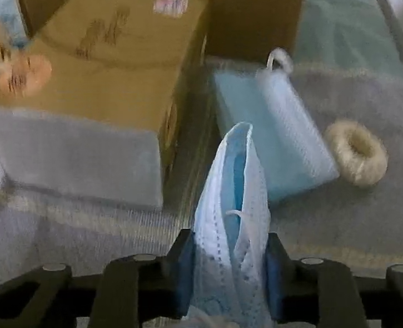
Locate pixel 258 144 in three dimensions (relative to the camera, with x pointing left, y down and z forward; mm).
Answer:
(-29, -10, 210)

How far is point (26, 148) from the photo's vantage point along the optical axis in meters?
0.196

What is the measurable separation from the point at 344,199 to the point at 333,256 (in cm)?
3.7

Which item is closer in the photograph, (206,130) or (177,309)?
(177,309)

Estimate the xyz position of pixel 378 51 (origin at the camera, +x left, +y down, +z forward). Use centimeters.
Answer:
(-14.9, -9.4, 31.9)

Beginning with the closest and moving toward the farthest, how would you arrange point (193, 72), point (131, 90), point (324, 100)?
point (131, 90) < point (193, 72) < point (324, 100)

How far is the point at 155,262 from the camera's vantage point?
3.83 inches

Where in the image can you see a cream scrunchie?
(356, 153)

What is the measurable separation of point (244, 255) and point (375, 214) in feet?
0.392

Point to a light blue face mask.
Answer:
(236,209)

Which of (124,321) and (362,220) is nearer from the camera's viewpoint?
(124,321)

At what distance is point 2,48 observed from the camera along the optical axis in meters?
0.267

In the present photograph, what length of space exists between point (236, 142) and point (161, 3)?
0.134 meters

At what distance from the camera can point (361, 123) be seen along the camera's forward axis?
0.838 feet

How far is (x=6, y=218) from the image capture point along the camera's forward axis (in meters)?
0.208

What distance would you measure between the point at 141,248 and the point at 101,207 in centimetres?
3.3

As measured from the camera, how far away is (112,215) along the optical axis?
0.702 ft

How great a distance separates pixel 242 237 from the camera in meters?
0.131

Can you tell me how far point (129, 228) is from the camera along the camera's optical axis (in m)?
0.209
